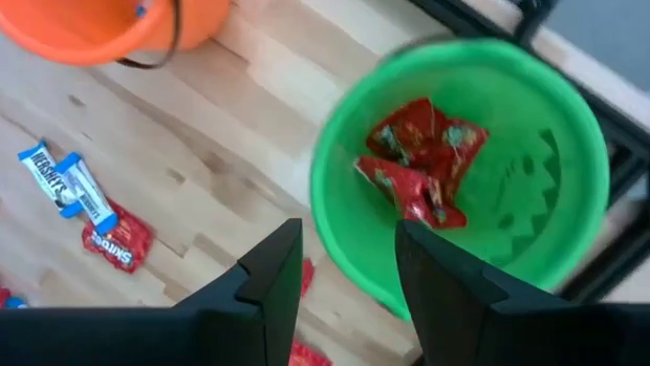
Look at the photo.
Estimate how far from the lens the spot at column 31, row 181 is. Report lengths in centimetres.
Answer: 41.4 cm.
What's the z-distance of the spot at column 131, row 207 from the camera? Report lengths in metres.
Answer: 0.397 m.
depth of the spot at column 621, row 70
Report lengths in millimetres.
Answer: 290 mm.
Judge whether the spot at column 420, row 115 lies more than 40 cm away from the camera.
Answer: No.
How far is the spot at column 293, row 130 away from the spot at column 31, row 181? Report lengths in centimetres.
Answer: 33.8 cm.
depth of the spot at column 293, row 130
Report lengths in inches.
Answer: 13.6 in.
